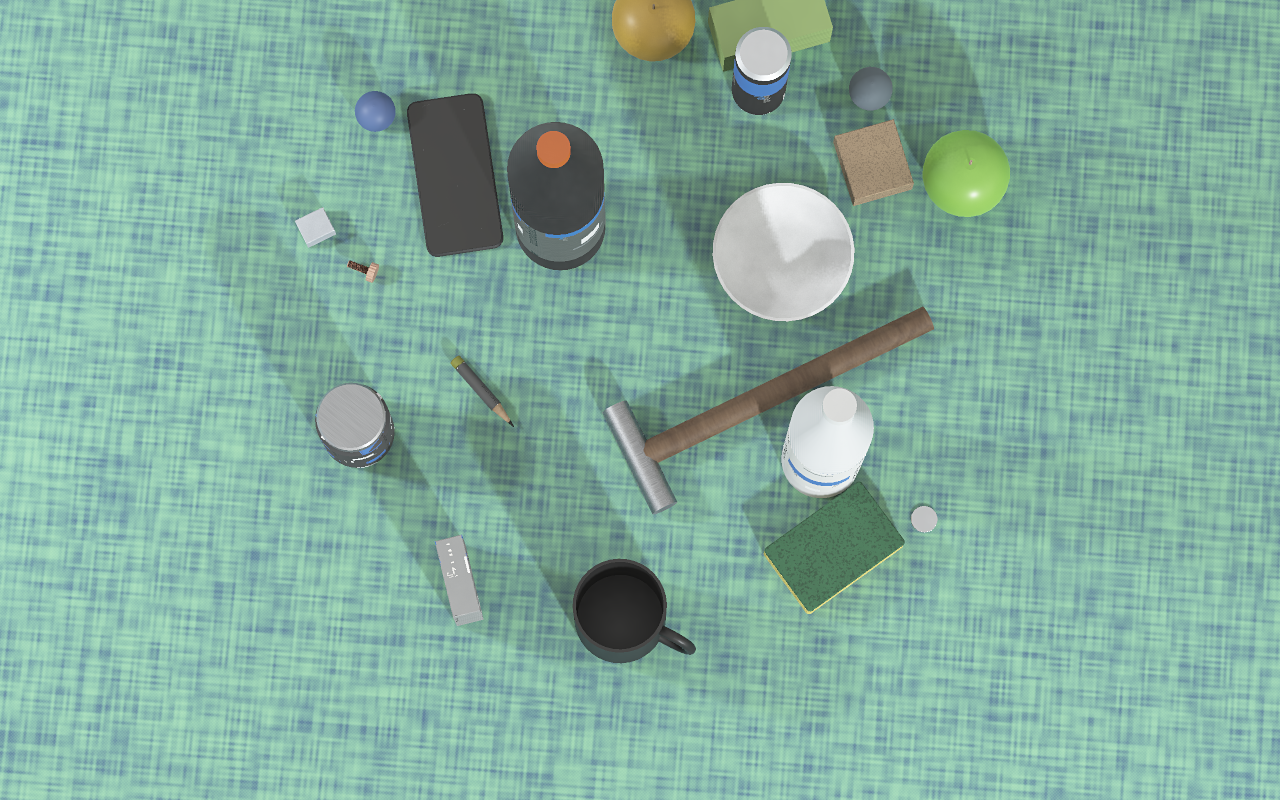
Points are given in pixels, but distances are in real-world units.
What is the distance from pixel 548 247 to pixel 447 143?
0.184 meters

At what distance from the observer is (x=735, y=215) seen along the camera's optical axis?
10.768ft

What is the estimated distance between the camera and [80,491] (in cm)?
325.6

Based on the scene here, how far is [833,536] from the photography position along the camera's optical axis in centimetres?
322.3

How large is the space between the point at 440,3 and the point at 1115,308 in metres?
0.728

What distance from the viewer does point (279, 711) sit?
3219mm

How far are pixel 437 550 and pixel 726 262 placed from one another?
403 mm

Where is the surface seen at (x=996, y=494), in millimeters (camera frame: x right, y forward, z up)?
(343, 3258, -91)

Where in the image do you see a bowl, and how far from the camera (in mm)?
[783,252], 3295 mm

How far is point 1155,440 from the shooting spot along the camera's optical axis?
326.7cm

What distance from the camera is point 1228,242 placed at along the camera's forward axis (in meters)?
3.302

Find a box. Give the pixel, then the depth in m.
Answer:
(459,580), 3.166 m

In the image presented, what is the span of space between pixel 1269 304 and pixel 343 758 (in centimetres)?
99.7

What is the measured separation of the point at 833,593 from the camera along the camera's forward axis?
10.543 ft

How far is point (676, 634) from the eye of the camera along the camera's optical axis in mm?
3145

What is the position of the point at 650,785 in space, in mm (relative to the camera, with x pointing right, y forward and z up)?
(10, 3208, -366)
